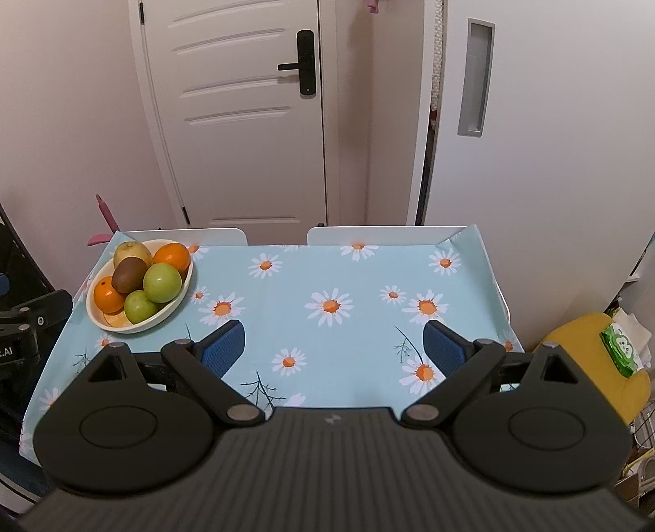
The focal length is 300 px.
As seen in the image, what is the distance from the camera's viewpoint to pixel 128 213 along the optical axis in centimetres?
110.3

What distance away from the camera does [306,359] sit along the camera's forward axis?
35.8 cm

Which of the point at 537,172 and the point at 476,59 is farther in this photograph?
the point at 537,172

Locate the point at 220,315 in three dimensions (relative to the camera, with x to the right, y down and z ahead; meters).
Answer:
(-0.158, 0.082, 0.409)

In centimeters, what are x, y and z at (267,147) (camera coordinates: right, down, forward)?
(-28.8, -48.9, 127.6)

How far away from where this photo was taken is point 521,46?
327 millimetres

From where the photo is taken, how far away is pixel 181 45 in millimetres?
937

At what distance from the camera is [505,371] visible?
8.1cm

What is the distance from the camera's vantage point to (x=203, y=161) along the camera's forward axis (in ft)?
4.306

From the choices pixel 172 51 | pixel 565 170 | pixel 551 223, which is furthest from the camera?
pixel 172 51

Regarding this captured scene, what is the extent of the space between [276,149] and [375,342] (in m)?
1.118

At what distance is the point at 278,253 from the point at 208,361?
1.336 ft

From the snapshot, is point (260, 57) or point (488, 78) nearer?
point (488, 78)

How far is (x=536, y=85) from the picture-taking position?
370mm

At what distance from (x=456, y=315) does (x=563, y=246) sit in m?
0.458

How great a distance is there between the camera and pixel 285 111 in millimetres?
1166

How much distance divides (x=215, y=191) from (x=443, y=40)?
1306 mm

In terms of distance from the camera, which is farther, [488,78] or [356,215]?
[356,215]

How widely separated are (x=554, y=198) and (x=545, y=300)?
370mm

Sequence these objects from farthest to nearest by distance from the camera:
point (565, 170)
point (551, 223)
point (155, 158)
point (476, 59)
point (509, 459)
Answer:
point (155, 158) > point (551, 223) > point (565, 170) > point (476, 59) > point (509, 459)

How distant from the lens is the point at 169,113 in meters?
1.143

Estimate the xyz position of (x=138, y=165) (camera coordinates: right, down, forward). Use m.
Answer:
(-0.876, -0.415, 1.137)

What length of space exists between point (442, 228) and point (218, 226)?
4.424 feet
